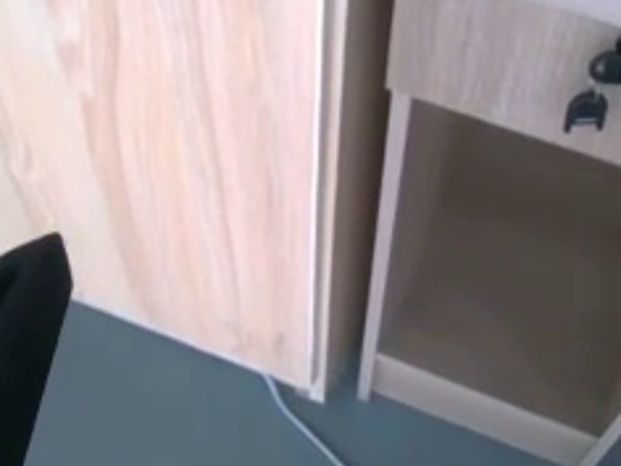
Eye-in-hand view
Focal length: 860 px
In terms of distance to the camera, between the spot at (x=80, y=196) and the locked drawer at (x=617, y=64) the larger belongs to the spot at (x=80, y=196).
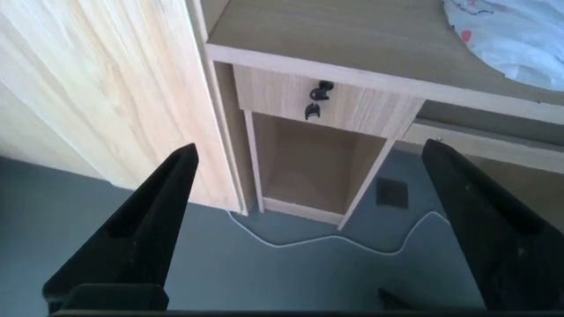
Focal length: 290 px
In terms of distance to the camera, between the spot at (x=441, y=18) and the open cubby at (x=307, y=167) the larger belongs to the open cubby at (x=307, y=167).
